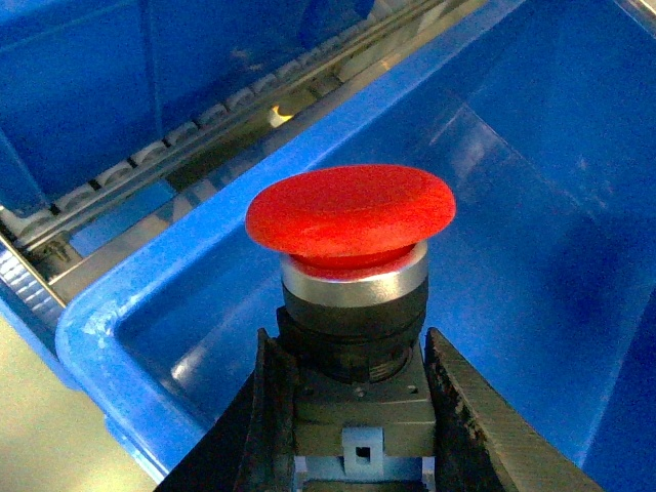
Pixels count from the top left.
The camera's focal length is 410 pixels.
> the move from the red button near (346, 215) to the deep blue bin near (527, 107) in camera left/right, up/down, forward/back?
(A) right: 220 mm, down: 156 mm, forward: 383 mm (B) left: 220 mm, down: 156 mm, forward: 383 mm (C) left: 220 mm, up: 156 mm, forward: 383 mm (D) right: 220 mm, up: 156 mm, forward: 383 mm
D
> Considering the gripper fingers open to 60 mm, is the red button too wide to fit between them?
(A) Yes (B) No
B
